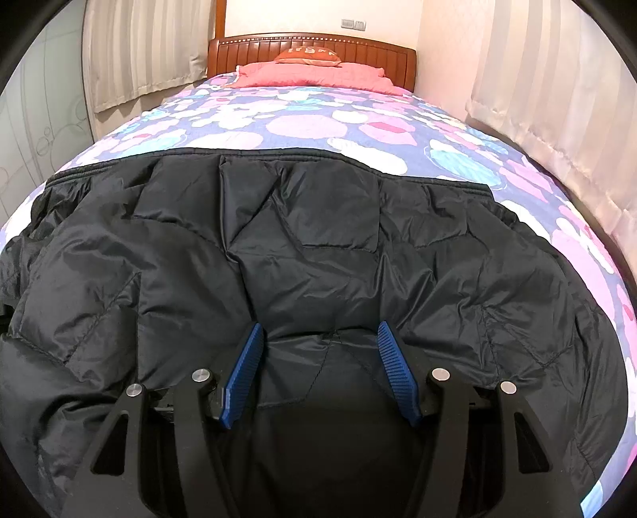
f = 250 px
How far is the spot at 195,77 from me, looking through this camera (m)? 1.193 metres.
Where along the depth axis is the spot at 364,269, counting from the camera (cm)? 12.7 centimetres.
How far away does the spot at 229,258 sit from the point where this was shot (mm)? 131 millimetres.
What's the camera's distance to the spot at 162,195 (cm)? 14.0 centimetres.
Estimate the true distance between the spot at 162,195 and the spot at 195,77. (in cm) 188.1 centimetres.
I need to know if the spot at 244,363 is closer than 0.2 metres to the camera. Yes.
